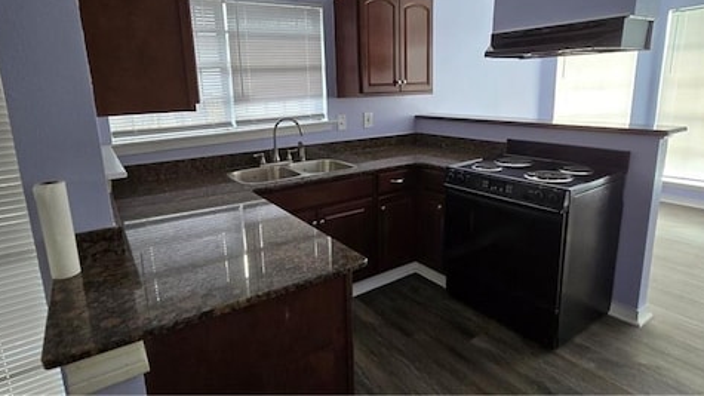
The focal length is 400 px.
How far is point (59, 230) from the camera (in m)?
1.050
